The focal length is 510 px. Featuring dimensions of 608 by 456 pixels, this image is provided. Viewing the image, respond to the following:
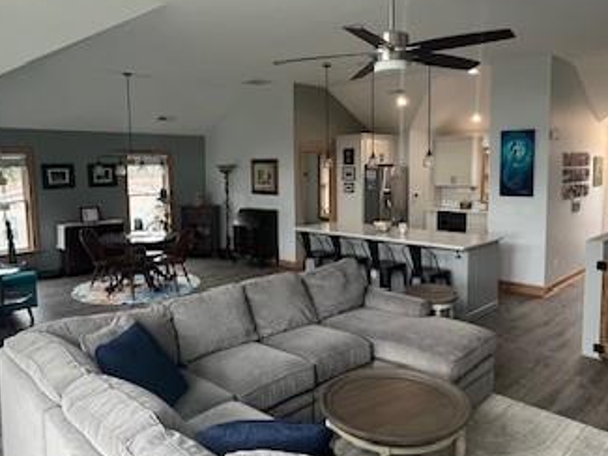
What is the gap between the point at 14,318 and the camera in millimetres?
5946

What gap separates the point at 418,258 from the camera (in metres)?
5.72

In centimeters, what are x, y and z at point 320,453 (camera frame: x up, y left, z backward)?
(-77, -6, -177)

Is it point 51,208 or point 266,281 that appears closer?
point 266,281

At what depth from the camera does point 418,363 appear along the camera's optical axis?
3.29 m

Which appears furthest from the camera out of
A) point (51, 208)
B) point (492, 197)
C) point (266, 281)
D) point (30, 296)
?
point (51, 208)

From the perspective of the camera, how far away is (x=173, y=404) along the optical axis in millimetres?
2655

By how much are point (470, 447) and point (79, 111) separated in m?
7.49

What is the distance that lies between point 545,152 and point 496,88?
3.49 ft

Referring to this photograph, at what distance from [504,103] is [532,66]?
55 centimetres

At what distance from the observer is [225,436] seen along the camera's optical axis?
1.82m

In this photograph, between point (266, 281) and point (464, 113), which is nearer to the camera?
point (266, 281)

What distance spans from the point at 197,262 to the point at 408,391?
287 inches

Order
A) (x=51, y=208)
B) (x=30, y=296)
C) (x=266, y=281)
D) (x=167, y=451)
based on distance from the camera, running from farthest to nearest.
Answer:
(x=51, y=208) → (x=30, y=296) → (x=266, y=281) → (x=167, y=451)

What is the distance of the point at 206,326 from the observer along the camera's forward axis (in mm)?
3303

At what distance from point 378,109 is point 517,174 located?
3408 millimetres

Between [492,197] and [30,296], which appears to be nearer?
[30,296]

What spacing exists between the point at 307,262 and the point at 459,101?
153 inches

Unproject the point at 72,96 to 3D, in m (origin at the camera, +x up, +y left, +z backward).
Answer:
(1.98, 3.45, -7.66)

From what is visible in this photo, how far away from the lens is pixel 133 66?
21.8 ft

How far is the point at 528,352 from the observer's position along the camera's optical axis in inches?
181

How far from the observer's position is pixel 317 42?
536cm

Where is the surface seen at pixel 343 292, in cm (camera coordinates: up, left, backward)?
(-51, -32, -407)
